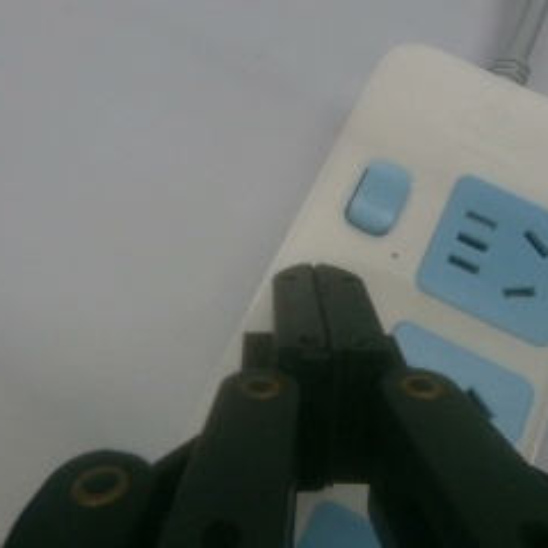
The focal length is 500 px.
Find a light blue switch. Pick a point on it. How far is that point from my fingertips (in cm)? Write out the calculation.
Where the fingertips would meet: at (307, 302), depth ~ 11.2 cm
Light blue switch: at (377, 199), depth ~ 12.4 cm
Forward = object depth - fingertip depth = 12.4 - 11.2 = 1.2 cm
Right of the fingertips ~ 1.9 cm
Down from the fingertips ~ -2.5 cm
Distance = sqrt(forward**2 + right**2 + down**2) = sqrt(1.2**2 + 1.9**2 + (-2.5)**2) = 3.4 cm
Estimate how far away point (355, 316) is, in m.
0.084
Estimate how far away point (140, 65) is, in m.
0.169
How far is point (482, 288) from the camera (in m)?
0.119
